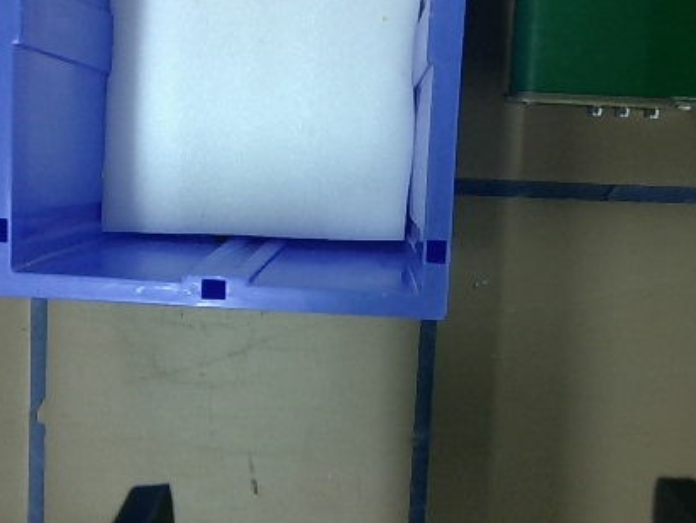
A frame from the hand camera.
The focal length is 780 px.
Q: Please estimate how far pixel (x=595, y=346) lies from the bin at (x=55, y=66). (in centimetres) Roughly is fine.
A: The distance is about 34 centimetres.
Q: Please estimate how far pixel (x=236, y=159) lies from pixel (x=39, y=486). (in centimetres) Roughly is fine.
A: The distance is about 25 centimetres.
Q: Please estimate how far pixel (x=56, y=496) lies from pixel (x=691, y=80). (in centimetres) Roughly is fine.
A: The distance is about 44 centimetres.
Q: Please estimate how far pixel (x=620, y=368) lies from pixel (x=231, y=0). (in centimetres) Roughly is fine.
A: The distance is about 31 centimetres.
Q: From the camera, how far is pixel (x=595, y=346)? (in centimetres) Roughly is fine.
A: 47 centimetres from the camera.
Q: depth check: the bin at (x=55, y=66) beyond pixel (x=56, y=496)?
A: Nope.
